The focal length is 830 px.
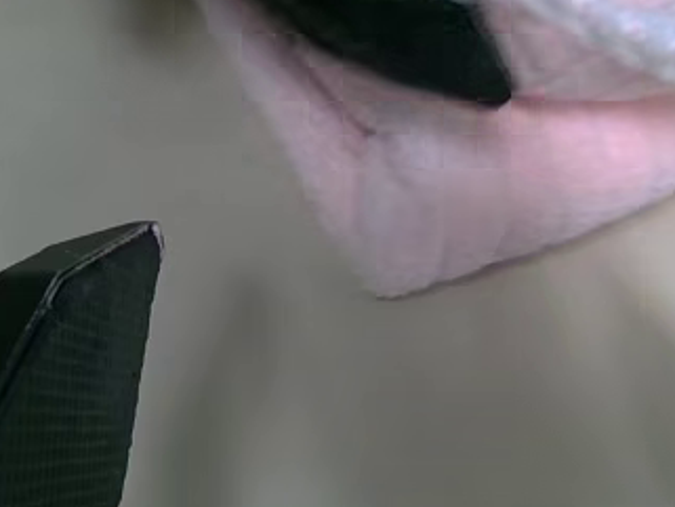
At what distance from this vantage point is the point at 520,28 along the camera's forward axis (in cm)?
12.4

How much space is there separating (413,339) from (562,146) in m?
0.045

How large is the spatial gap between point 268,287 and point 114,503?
65 millimetres

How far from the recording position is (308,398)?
0.138 m

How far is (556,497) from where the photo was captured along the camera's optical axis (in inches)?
5.37

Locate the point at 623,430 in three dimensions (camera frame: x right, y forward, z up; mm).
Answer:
(50, 145, -31)

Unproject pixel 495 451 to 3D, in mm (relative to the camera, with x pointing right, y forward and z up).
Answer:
(26, 140, -33)

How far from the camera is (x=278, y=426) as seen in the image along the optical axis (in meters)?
0.135

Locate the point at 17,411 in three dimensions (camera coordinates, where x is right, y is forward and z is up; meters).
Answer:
(-0.025, 0.067, -0.012)

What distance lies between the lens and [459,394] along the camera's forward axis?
144 mm

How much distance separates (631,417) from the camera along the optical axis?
146mm

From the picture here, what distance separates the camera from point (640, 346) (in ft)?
0.511

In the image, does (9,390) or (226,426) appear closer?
(9,390)

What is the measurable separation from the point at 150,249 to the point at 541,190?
0.080 meters

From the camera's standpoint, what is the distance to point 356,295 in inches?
5.91

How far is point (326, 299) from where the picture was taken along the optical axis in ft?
0.487

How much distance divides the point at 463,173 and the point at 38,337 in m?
0.092

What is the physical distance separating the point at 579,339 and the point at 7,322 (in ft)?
0.364

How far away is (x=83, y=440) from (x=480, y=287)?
0.094 m

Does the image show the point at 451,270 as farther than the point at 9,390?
Yes
